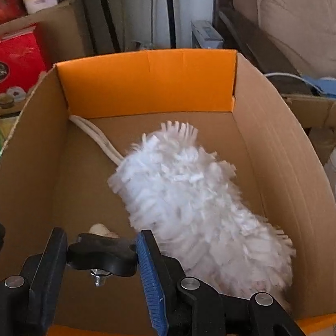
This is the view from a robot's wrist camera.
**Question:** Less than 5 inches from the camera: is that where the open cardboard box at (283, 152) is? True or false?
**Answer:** false

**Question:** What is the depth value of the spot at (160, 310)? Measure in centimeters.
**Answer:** Estimated at 7.1 centimeters.

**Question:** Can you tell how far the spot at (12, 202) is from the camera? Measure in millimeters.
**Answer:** The spot at (12, 202) sits about 184 millimeters away.

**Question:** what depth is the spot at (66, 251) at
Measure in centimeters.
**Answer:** Roughly 10.4 centimeters from the viewpoint.

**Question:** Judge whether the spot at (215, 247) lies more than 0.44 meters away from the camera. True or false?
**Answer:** false

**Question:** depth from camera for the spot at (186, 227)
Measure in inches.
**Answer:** Looks like 7.5 inches.

